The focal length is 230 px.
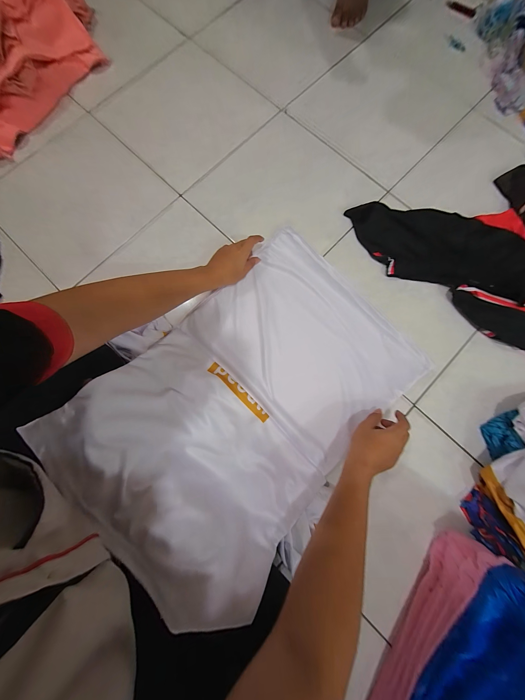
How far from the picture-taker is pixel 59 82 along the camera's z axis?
0.70 metres

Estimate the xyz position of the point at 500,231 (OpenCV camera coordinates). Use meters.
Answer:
(0.548, -0.273, 0.535)

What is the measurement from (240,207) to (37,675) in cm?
78.2

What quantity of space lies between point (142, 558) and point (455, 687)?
524 mm

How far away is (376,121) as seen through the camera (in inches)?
25.18

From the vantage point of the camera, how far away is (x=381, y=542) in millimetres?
532

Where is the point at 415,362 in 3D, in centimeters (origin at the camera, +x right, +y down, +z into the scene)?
(35.2, 2.9, 53.4)

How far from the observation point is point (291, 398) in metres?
0.54

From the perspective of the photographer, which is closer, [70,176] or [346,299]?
[346,299]

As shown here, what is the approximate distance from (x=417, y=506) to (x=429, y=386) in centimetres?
26.7

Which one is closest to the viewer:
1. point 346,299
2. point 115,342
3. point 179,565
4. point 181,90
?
point 179,565

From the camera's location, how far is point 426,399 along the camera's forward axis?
0.54 metres

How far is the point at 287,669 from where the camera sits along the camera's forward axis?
0.25 meters

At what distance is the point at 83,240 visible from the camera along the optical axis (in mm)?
628

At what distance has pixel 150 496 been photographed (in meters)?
0.40

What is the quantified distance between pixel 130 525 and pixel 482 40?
1636 millimetres

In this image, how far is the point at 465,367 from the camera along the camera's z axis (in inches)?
21.83

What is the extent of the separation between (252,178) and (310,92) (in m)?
0.36

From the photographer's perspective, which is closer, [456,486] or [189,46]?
[456,486]

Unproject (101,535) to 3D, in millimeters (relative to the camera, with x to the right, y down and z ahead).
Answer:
(-258, 298, 373)

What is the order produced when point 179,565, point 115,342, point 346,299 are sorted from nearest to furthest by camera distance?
1. point 179,565
2. point 115,342
3. point 346,299

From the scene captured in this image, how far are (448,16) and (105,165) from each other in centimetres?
122.9
